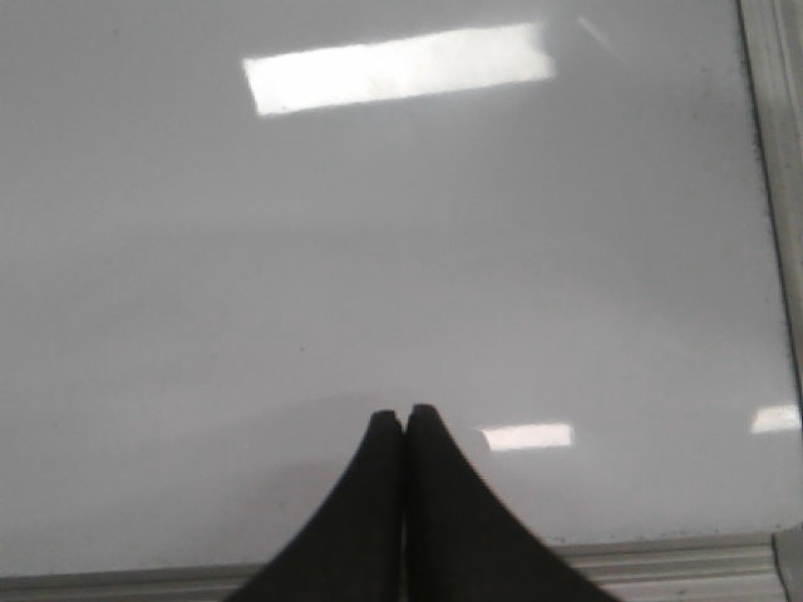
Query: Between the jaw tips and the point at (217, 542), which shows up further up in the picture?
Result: the jaw tips
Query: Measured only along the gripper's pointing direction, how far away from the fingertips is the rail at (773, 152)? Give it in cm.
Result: 8.9
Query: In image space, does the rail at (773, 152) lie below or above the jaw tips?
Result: above
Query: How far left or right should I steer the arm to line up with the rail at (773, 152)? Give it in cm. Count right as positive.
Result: 11.1
